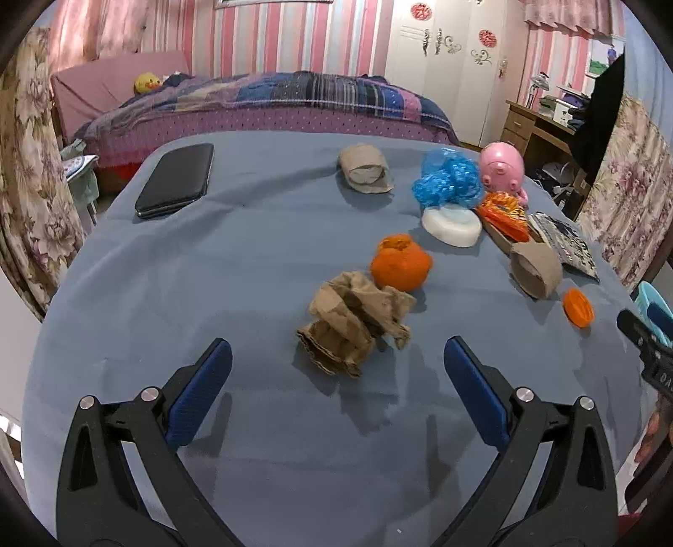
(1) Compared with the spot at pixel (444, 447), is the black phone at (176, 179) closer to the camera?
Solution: no
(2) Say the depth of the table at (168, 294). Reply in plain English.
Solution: Its depth is about 146 mm.
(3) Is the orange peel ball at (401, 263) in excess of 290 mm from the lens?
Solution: no
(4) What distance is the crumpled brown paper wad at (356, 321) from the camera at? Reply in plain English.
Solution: Around 120 mm.
